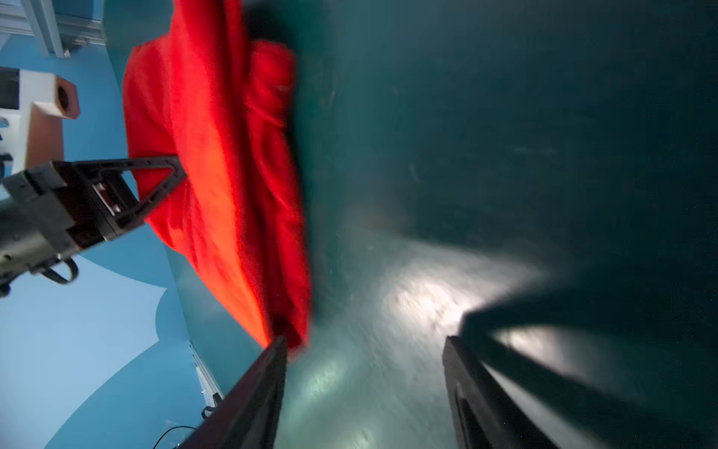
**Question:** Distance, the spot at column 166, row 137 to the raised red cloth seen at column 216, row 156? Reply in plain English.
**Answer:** It comes to 145mm.

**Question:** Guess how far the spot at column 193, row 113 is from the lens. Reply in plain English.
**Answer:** Close to 132mm.

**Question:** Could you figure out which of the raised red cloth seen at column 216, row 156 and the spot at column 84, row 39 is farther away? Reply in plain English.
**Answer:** That's the spot at column 84, row 39.

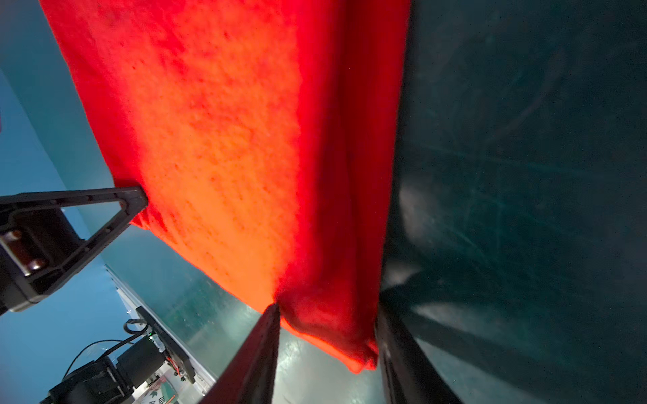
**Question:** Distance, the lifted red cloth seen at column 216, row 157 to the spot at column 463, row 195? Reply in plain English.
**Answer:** It comes to 81mm.

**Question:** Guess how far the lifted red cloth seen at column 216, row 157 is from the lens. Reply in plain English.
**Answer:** Close to 83mm.

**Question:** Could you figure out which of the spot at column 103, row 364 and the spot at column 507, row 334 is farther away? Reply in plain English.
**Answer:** That's the spot at column 103, row 364.

